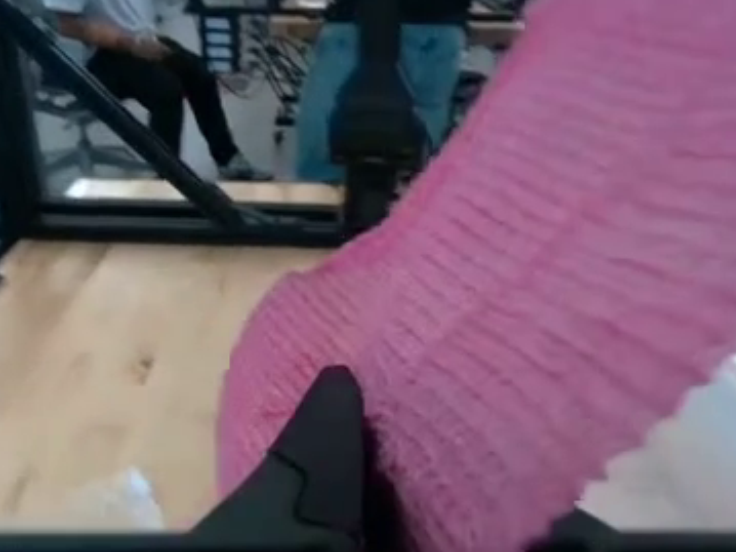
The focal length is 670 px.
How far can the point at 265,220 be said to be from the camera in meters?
0.676

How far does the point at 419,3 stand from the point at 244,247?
0.278 m

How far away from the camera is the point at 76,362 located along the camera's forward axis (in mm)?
476

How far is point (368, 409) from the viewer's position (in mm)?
89

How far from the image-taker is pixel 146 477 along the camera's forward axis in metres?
0.380

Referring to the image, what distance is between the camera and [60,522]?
345mm

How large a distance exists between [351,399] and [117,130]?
595mm

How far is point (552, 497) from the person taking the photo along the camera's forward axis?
65mm

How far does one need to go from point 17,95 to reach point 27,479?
39.4cm

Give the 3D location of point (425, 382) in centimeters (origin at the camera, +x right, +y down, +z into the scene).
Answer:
(0.7, 1.4, 8.8)

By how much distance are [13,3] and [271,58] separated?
5.458 feet

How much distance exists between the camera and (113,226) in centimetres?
65.9

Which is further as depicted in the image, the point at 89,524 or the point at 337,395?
the point at 89,524

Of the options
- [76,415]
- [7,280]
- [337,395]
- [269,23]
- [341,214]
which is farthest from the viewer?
[269,23]

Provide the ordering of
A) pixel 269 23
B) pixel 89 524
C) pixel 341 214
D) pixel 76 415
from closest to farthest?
pixel 89 524 < pixel 76 415 < pixel 341 214 < pixel 269 23

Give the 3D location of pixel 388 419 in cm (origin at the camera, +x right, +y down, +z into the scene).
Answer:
(0.2, 1.8, 8.5)

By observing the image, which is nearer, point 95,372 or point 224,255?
point 95,372

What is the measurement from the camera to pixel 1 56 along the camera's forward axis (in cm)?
57.7

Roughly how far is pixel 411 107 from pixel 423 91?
3.4cm

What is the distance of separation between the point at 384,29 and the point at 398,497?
1.819 ft

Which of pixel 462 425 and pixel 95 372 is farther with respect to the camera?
pixel 95 372

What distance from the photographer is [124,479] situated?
37.6 centimetres

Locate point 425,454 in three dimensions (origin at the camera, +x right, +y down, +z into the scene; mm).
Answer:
(6, 20, 76)
